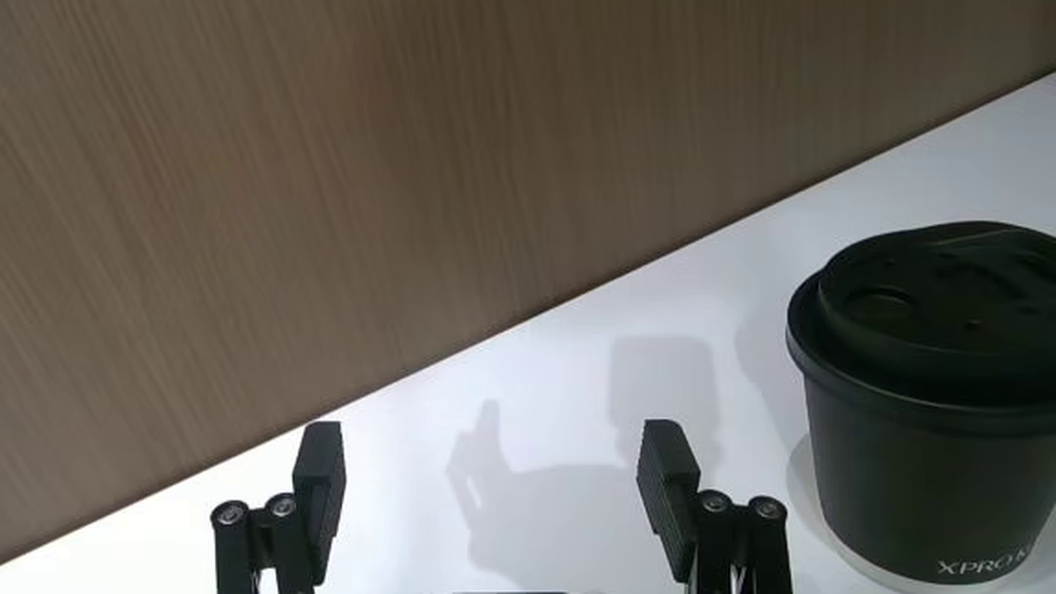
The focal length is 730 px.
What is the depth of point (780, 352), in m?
0.36
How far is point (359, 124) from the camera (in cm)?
35.2
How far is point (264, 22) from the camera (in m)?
0.32
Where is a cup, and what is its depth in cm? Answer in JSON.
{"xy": [946, 407], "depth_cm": 18.4}
